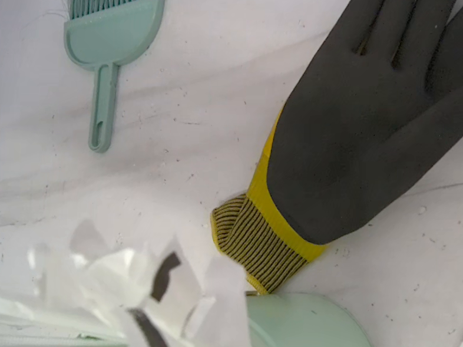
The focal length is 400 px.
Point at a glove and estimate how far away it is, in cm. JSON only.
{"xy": [372, 93], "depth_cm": 25.2}
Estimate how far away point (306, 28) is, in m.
0.301
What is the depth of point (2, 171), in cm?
43.2
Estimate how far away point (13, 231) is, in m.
0.410
